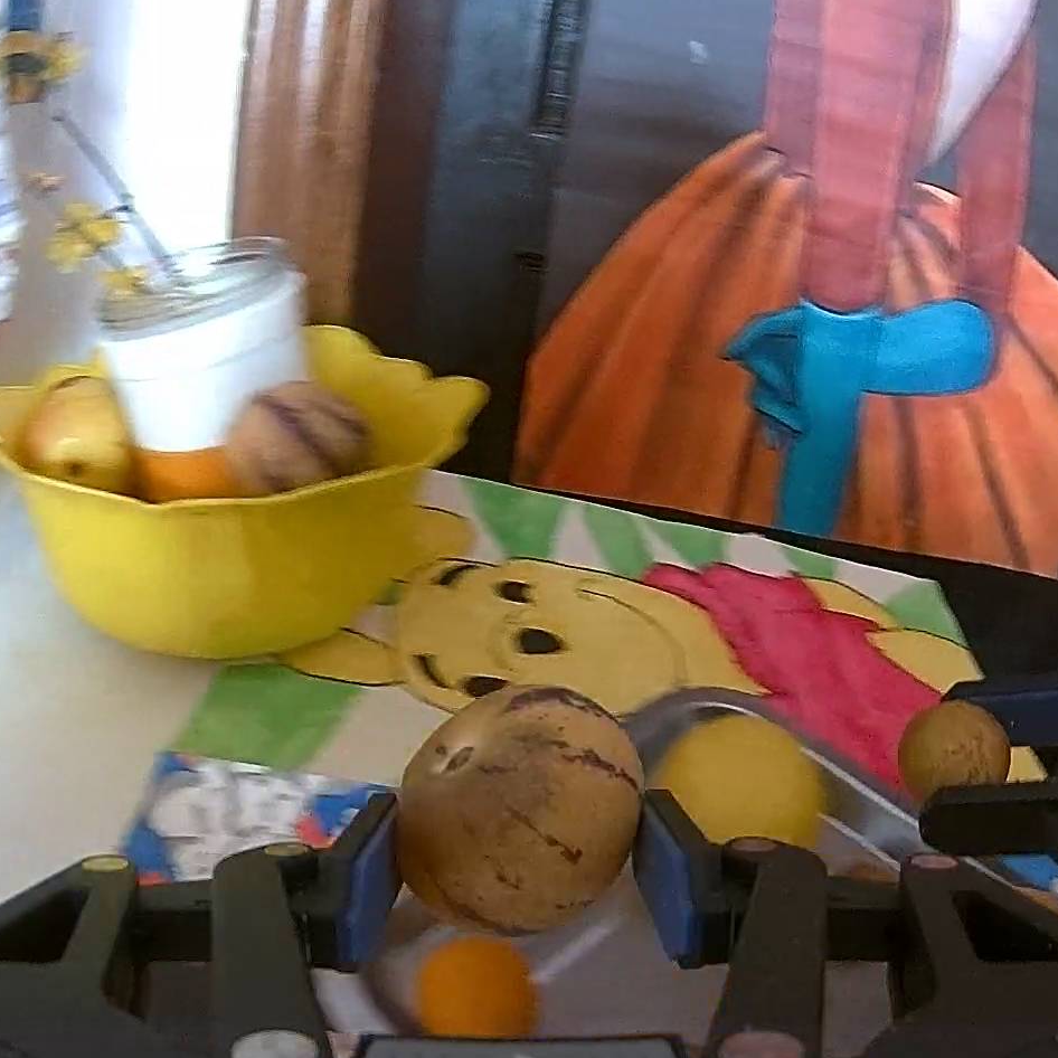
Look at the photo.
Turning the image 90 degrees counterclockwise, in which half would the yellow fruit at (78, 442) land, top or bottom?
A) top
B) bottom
B
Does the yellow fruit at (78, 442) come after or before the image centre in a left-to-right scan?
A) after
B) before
B
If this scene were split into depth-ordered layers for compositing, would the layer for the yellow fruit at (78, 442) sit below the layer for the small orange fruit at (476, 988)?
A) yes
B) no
A
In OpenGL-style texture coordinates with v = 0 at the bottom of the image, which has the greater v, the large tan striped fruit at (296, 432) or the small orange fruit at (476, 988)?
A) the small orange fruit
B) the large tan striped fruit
B
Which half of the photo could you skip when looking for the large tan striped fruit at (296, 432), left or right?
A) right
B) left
A
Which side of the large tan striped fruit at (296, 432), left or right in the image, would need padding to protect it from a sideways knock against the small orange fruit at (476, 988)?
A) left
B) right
B
